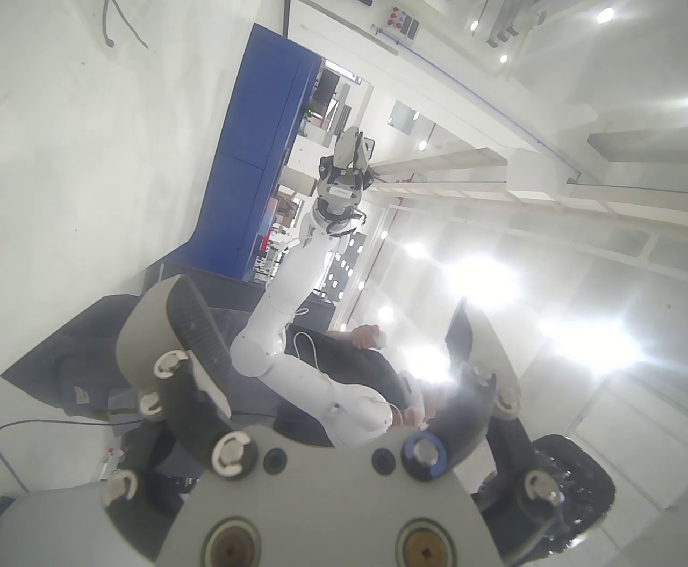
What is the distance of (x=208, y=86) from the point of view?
0.408 m

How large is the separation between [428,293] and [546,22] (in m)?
5.647

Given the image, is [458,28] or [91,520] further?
[458,28]

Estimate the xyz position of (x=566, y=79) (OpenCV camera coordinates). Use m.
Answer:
(3.681, -3.235, 3.657)

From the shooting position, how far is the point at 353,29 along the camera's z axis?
3.499m

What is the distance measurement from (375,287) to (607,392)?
6145mm

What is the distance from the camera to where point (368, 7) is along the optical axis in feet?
11.056

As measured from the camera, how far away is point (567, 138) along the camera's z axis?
164.96 inches

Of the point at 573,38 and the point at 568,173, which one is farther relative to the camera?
the point at 568,173

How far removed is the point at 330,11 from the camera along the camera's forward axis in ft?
11.077

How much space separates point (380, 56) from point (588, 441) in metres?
7.309

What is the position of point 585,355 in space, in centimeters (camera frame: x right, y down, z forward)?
(446.9, 128.7, 429.4)

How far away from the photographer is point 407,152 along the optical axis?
325.48 inches

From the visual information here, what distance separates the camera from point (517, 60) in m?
3.961

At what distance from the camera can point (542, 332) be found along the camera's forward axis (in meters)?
4.882

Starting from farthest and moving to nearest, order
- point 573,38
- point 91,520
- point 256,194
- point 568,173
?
point 568,173, point 573,38, point 256,194, point 91,520

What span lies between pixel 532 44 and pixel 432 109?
1.750 meters

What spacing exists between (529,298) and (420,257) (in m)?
3.055

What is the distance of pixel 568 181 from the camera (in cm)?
440.6

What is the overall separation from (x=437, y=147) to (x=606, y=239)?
4.403 meters

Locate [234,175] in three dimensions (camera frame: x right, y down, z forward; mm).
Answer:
(-261, -282, 662)

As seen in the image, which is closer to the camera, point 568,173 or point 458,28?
point 458,28

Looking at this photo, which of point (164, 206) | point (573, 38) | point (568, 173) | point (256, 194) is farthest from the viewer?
point (568, 173)
